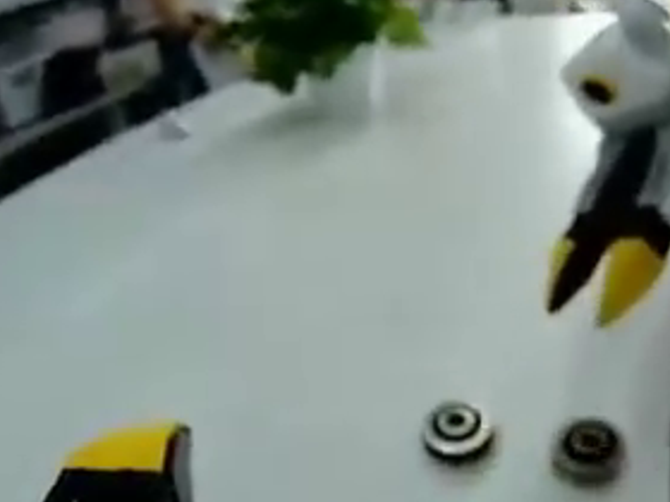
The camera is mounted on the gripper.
Work out whether point (455, 161) or point (297, 450) is the more distant one.
Answer:
point (455, 161)
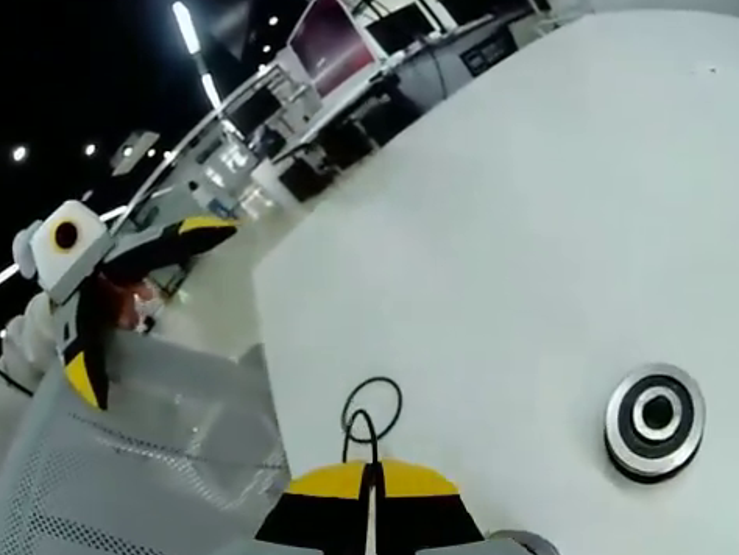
Work out whether point (286, 287) or point (493, 454) is the more distant one.
Answer:
point (286, 287)
